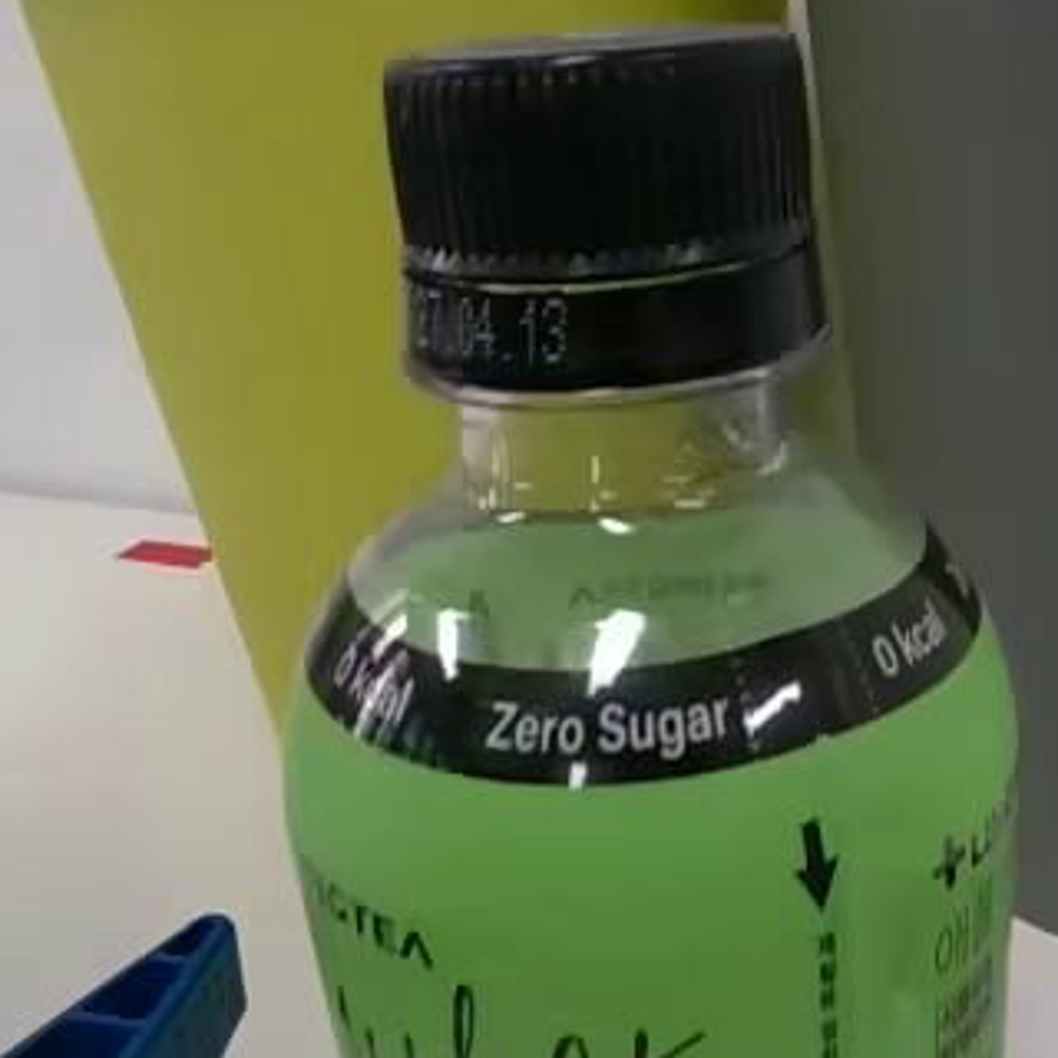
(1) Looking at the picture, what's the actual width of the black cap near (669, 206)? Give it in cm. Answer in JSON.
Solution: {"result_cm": 2.8}
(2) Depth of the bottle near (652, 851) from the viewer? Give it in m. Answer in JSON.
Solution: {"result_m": 0.085}
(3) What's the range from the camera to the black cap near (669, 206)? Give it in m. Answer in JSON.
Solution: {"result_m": 0.083}
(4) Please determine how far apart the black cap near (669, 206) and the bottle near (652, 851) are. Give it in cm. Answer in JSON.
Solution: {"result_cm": 4.2}
